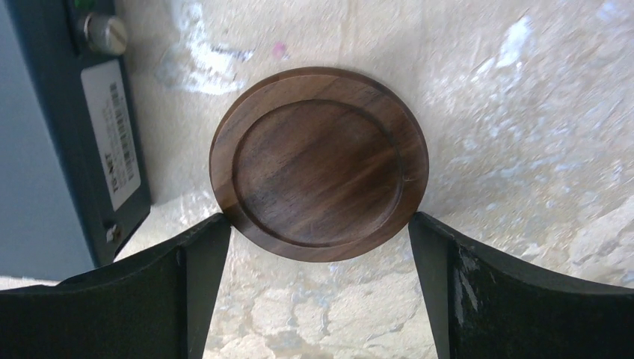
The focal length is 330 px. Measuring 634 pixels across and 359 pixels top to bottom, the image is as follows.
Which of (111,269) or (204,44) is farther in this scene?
(204,44)

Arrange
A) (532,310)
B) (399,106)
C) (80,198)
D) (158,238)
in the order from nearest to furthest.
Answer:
(532,310) < (80,198) < (399,106) < (158,238)

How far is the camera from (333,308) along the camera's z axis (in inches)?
7.29

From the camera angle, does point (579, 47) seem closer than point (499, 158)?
Yes

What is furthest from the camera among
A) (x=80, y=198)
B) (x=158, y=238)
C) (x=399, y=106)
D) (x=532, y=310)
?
(x=158, y=238)

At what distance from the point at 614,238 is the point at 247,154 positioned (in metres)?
0.179

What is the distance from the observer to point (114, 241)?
0.381 ft

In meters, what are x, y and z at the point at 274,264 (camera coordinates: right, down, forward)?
(-0.025, 0.041, 0.168)

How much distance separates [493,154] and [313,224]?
81 mm

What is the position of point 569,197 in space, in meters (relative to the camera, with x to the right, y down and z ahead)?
(0.111, 0.006, 0.145)

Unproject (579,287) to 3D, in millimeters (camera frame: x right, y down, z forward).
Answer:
(51, 20, 64)

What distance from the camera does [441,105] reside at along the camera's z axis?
124 millimetres

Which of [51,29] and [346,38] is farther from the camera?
[346,38]

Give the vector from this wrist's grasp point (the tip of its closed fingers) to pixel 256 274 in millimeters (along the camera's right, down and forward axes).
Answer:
(-34, 32, 22)

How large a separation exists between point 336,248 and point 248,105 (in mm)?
74

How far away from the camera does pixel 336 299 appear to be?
181mm

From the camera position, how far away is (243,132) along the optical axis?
0.405ft

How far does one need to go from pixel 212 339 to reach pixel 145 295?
0.469ft

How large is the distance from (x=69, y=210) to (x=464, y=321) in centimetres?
12.1

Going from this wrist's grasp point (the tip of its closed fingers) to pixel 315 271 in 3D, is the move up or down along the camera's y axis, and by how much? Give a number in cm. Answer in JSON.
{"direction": "down", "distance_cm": 3.0}

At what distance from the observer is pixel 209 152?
0.129 meters

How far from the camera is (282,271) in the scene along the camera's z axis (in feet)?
0.558

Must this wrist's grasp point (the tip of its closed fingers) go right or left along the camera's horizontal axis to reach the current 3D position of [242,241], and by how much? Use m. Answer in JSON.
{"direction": "left", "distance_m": 0.038}

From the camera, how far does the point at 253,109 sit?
0.119 metres

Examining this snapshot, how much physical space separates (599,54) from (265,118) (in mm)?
122

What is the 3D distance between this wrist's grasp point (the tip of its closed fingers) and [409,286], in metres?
0.068

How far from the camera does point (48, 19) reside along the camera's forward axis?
78 millimetres
